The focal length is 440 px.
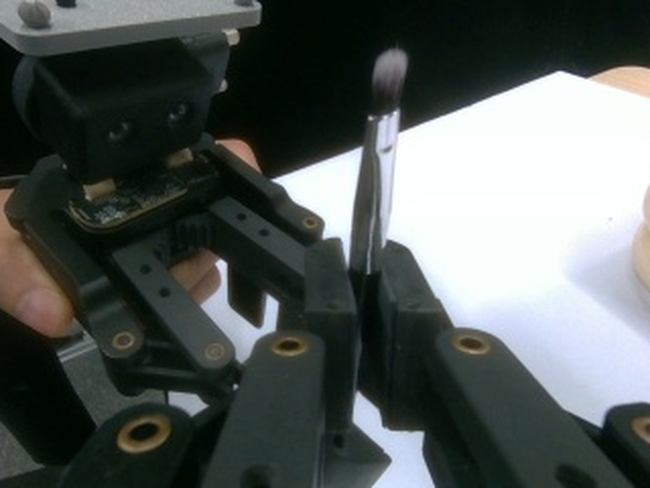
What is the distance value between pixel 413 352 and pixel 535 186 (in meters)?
0.333

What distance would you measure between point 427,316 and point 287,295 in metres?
0.081

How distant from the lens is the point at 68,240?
4.78 inches

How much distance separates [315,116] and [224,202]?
66.8cm

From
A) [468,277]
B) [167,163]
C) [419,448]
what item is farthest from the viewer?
[468,277]

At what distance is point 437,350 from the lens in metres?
0.069

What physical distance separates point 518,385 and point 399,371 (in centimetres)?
2.5

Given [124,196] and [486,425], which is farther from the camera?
[124,196]

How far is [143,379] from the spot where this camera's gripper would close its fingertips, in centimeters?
5.7

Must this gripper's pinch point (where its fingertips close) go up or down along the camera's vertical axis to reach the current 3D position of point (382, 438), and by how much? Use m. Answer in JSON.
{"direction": "down", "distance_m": 0.096}

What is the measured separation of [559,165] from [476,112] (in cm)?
13.2

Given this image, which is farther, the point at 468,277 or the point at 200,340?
the point at 468,277

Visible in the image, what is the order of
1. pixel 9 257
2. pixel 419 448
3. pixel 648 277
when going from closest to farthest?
pixel 9 257 < pixel 419 448 < pixel 648 277

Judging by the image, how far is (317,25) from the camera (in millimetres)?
725

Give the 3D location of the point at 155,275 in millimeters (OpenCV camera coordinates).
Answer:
(-47, 9, 120)

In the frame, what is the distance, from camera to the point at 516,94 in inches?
19.36

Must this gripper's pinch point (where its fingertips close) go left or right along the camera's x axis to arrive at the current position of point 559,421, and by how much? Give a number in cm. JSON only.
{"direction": "right", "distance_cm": 2.3}

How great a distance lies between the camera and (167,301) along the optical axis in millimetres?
115

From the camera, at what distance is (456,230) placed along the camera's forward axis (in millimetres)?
344

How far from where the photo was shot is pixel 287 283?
0.149 m

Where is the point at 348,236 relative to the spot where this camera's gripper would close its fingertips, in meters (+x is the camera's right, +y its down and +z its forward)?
(0.014, -0.012, 0.252)

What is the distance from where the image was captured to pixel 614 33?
109.7 cm

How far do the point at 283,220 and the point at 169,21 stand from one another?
0.230 feet

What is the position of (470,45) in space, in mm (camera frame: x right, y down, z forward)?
(295, -403, 902)

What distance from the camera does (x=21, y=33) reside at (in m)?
0.103

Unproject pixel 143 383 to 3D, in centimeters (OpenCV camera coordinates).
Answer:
(-4.5, 3.5, 10.8)

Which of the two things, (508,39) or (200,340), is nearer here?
(200,340)
